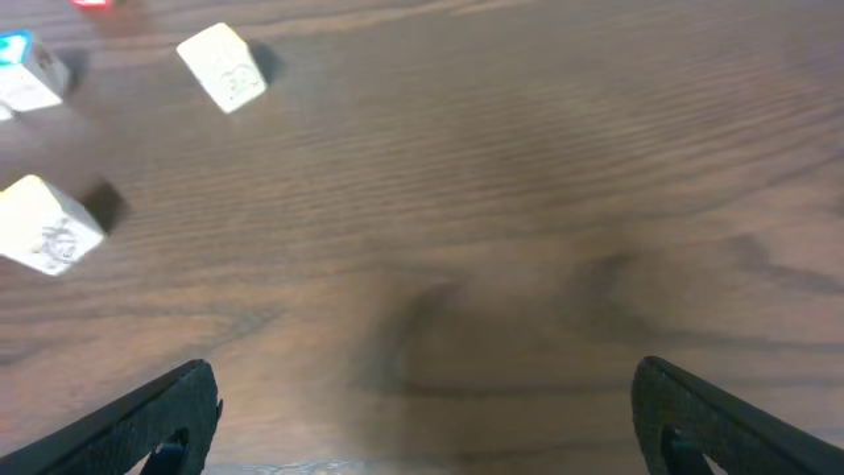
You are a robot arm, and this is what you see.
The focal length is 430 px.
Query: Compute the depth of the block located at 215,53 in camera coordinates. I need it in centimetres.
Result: 22.9
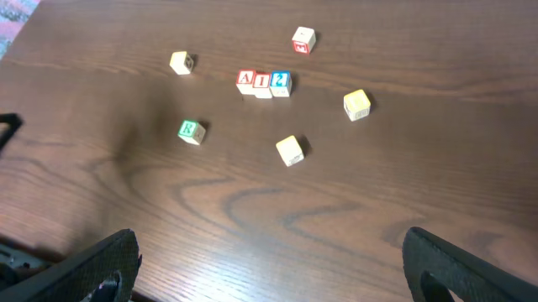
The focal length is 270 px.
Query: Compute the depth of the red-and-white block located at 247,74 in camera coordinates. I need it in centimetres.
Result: 46.8
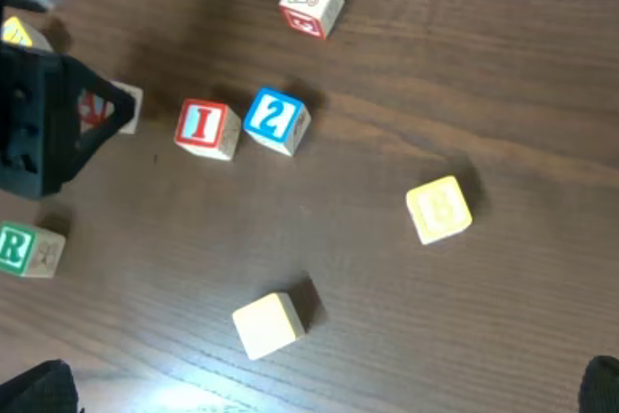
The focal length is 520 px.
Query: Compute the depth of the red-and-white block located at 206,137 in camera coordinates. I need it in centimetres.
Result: 32.5
